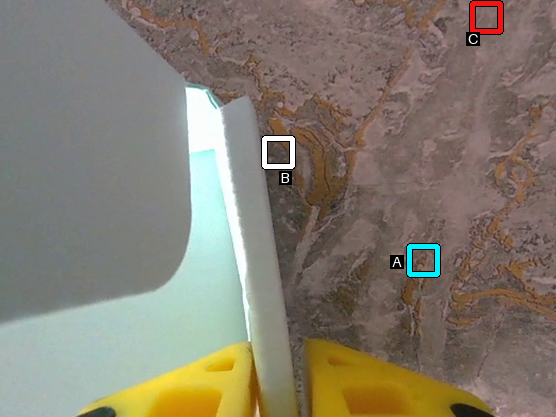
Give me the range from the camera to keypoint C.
0.106 m

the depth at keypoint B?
0.116 m

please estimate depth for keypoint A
0.110 m

